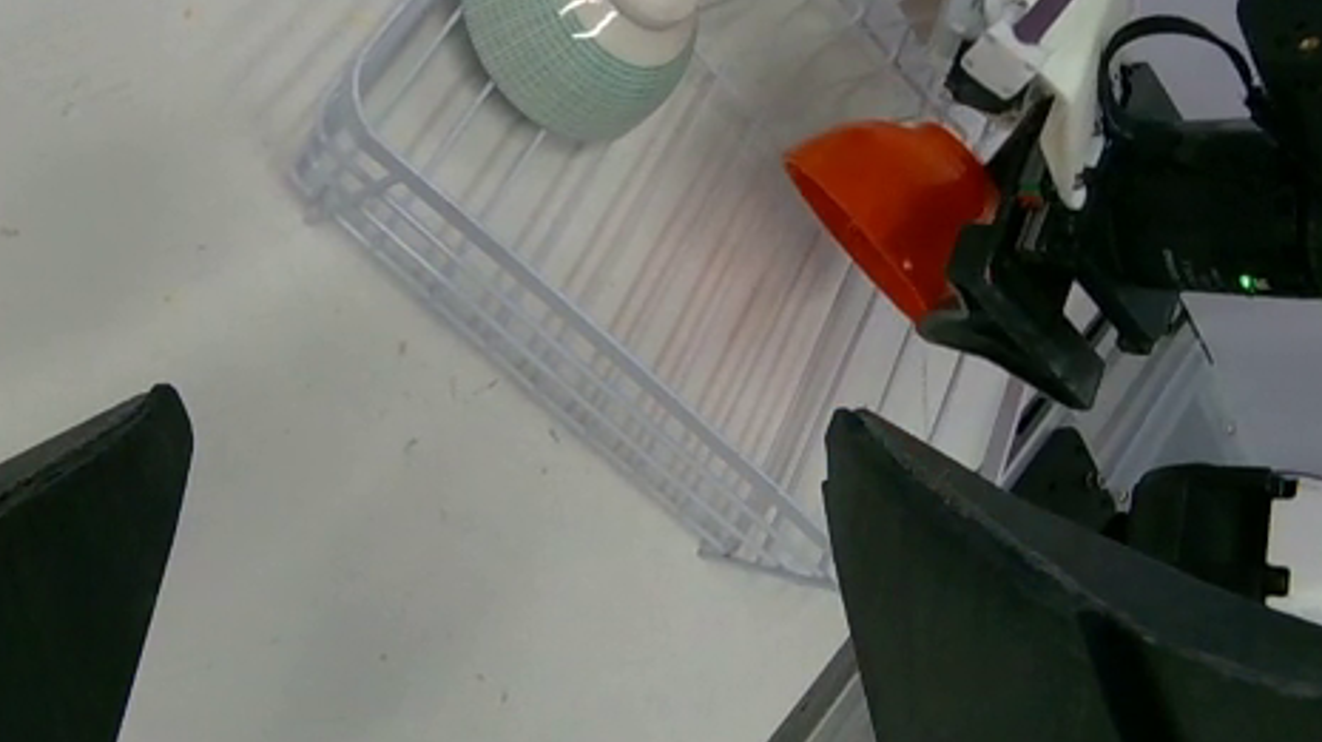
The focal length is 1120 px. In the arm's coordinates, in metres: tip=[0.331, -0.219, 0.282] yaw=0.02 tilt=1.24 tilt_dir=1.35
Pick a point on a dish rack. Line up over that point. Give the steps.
Dish rack: at (649, 280)
Where the gripper would land: (80, 532)
Gap right in the image ≈ 0.237 m
Gap up in the image ≈ 0.127 m
Image right, in the arm's axes = (cos(yaw), sin(yaw)) = (cos(0.02), sin(0.02)) = (1.000, 0.020)
Image up, in the arm's axes = (-sin(yaw), cos(yaw)) = (-0.020, 1.000)
Move = gap right · image right + gap up · image up = 0.237 · (1.000, 0.020) + 0.127 · (-0.020, 1.000) = (0.234, 0.132) m
New position = tip + move = (0.331, -0.219) + (0.234, 0.132) = (0.565, -0.087) m
Length of the move = √(0.234² + 0.132²) = 0.269 m
Lined up before the move (within 0.02 m)? 0.269 ≥ 0.02, so no
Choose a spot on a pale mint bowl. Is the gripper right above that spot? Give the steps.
Pale mint bowl: at (530, 15)
Where the gripper would land: (80, 532)
Gap right in the image ≈ 0.131 m
Gap up in the image ≈ 0.202 m
Image right, in the arm's axes = (cos(yaw), sin(yaw)) = (cos(0.02), sin(0.02)) = (1.000, 0.020)
Image up, in the arm's axes = (-sin(yaw), cos(yaw)) = (-0.020, 1.000)
Move = gap right · image right + gap up · image up = 0.131 · (1.000, 0.020) + 0.202 · (-0.020, 1.000) = (0.127, 0.205) m
New position = tip + move = (0.331, -0.219) + (0.127, 0.205) = (0.458, -0.014) m
Length of the move = √(0.127² + 0.205²) = 0.241 m
Lined up (within 0.02 m)? 0.241 ≥ 0.02, so no
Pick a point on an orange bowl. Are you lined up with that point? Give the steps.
Orange bowl: at (896, 189)
Where the gripper would land: (80, 532)
Gap right in the image ≈ 0.274 m
Gap up in the image ≈ 0.145 m
Image right, in the arm's axes = (cos(yaw), sin(yaw)) = (cos(0.02), sin(0.02)) = (1.000, 0.020)
Image up, in the arm's axes = (-sin(yaw), cos(yaw)) = (-0.020, 1.000)
Move = gap right · image right + gap up · image up = 0.274 · (1.000, 0.020) + 0.145 · (-0.020, 1.000) = (0.271, 0.150) m
New position = tip + move = (0.331, -0.219) + (0.271, 0.150) = (0.602, -0.069) m
Length of the move = √(0.271² + 0.150²) = 0.310 m
Lined up (within 0.02 m)? 0.310 ≥ 0.02, so no
